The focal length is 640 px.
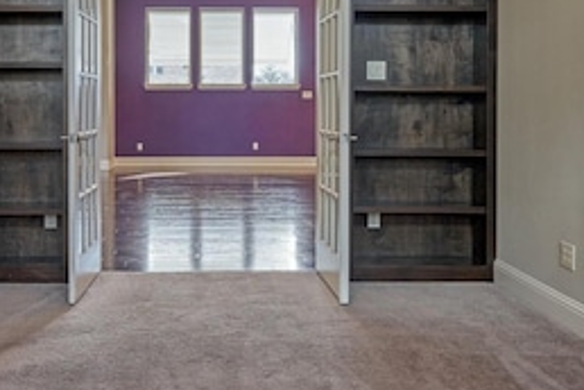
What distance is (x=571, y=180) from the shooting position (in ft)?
10.4

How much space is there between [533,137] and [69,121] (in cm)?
241

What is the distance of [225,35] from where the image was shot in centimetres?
955

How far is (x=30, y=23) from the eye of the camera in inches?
145

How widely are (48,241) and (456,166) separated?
255cm

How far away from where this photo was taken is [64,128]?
3.57 meters

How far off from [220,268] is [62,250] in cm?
98

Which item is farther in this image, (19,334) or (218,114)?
(218,114)

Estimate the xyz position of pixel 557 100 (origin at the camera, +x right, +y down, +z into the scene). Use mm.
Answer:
(1245, -471, 3231)

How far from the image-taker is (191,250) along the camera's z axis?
456 cm

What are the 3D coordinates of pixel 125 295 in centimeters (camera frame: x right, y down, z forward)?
(-92, 53, 348)

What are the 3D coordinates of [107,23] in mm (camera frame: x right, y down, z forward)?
(-2730, -2517, 8927)

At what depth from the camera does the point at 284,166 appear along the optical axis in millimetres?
9906

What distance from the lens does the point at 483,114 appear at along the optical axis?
3.96 metres

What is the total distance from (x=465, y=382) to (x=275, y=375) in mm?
702

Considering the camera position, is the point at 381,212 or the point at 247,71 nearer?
the point at 381,212

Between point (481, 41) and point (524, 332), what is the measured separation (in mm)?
1712

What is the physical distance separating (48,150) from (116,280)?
87 cm

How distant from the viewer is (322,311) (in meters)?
3.35

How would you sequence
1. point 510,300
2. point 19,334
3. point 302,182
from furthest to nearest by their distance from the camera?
point 302,182 > point 510,300 > point 19,334

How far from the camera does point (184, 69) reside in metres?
9.56

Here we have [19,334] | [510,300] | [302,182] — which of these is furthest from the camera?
[302,182]

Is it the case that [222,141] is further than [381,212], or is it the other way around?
[222,141]
